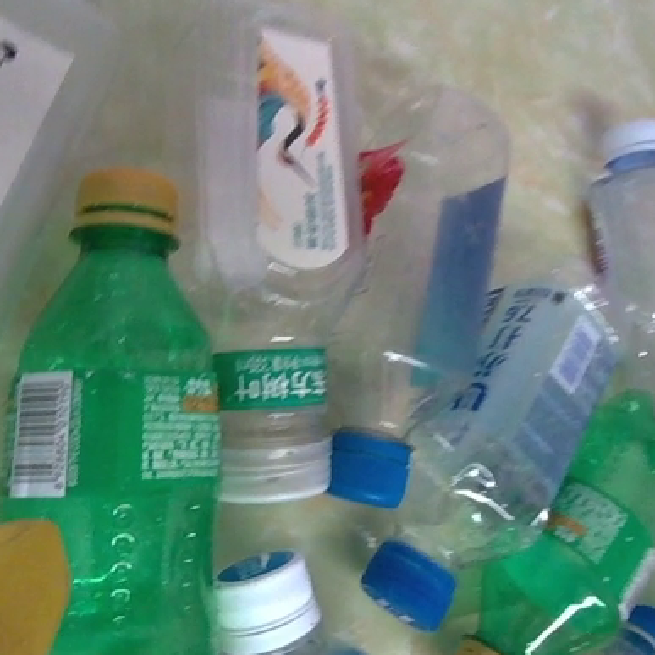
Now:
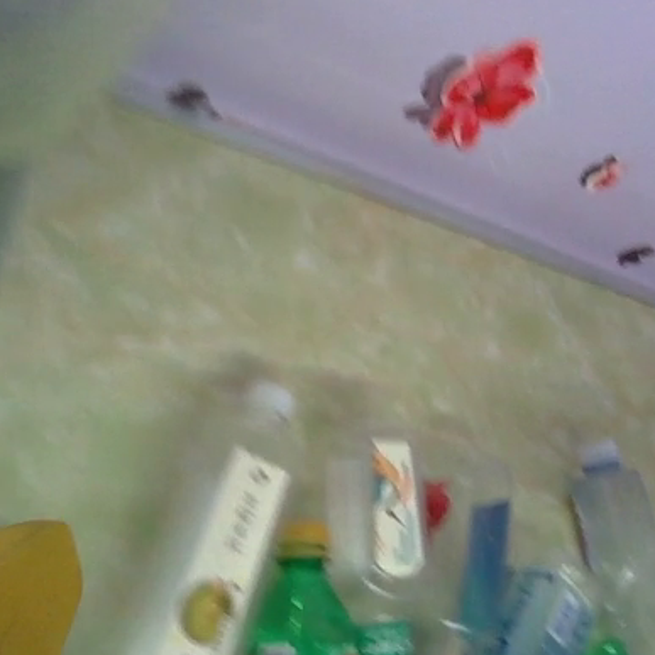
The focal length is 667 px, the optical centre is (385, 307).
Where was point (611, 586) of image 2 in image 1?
[640, 321]
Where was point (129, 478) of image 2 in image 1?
out of view
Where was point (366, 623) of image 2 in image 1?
[242, 348]
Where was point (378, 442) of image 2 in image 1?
[272, 36]
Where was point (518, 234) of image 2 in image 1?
out of view
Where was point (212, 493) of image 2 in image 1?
out of view
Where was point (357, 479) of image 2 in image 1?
[226, 96]
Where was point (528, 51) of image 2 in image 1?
out of view
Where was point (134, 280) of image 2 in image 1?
out of view
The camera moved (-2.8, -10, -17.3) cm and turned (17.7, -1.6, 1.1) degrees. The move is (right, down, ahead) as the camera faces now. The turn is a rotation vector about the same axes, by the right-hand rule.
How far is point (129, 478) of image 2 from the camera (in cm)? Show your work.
Match in image 1: out of view, so can't triangulate
Depth ~ 38.0 cm
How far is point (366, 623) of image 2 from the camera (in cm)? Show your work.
Match in image 1: (242, 348)
Lens distortion: small
Corrected for the turn = (242, 348) rotated by (-17.7, 1.6, -1.1) degrees = (255, 568)
Disparity in x = 255 - 366 = -111 px
Pixels from centre = 255 - 385 = -130 px
Depth = (focal length * move right - pixels from centre * move ahead) / disparity = (667 * (-2.8) - (-130) * (-17.3)) / (-111) = (-1867.6 - 2249) / (-111) = -4116.6 / (-111) = 37.1 cm
